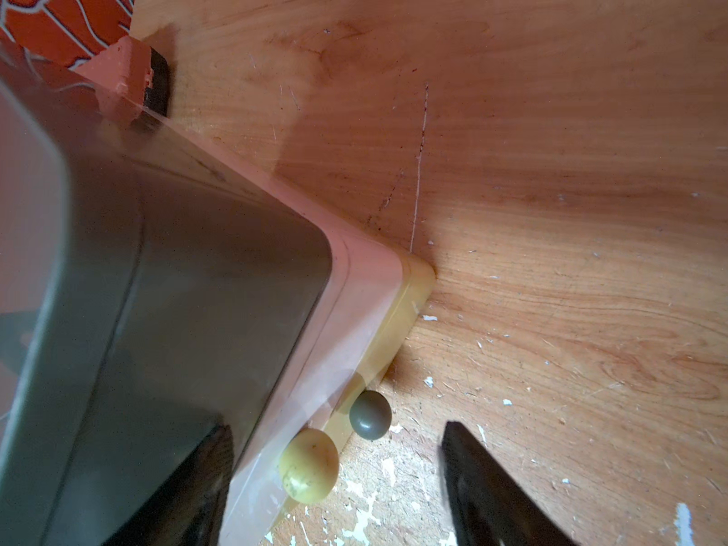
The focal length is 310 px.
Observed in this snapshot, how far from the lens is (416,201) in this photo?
24.2 centimetres

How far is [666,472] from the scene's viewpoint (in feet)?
0.573

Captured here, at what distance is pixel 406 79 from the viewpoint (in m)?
0.251

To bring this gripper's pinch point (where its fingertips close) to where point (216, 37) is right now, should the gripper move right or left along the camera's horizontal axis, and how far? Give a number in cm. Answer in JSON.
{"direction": "left", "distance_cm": 18.2}

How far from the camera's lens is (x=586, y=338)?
192 millimetres

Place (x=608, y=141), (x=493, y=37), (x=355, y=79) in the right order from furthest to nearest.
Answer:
(x=355, y=79) > (x=493, y=37) > (x=608, y=141)

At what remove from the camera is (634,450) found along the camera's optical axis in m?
0.181

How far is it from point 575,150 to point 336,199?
17.4 centimetres

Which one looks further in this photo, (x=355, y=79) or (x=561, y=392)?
(x=355, y=79)

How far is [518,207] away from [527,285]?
0.048 metres

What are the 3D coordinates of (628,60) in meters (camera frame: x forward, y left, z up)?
(0.190, -0.154, 0.116)

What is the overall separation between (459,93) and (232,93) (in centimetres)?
26.7

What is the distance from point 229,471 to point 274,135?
0.994ft

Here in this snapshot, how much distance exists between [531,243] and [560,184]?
0.037 metres

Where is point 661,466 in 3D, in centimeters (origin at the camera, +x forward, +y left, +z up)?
(17.6, -15.5, -9.5)

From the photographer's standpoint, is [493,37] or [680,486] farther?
[493,37]

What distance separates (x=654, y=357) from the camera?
179 mm

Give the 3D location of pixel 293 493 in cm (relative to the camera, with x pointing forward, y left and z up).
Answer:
(15.9, 3.8, -10.8)

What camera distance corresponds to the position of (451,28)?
23.7 cm

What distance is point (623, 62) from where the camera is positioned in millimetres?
191

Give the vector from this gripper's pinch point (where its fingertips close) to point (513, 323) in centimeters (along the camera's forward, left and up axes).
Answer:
(11.3, -10.3, 1.9)

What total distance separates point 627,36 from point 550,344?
17.6 cm

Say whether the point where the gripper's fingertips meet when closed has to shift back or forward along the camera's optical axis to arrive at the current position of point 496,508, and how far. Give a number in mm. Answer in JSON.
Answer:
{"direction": "back", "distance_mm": 28}

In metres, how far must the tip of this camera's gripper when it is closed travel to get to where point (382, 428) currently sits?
0.116

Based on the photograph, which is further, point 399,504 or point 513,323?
point 399,504

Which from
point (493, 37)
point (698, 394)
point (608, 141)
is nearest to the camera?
point (698, 394)

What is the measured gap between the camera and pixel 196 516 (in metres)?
0.068
